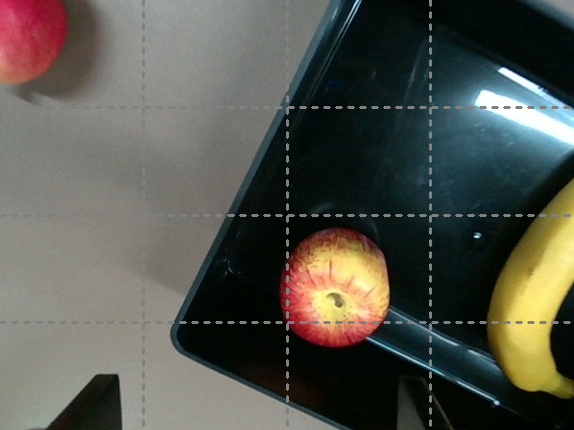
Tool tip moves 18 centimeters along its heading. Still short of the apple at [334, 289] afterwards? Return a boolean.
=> False
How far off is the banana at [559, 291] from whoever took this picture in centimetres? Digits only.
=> 30.4
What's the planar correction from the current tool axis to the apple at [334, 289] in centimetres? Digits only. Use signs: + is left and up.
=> [-3.8, 1.1]
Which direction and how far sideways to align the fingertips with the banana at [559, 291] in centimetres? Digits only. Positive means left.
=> -18.6
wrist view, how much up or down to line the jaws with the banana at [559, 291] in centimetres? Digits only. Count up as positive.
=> 0.6
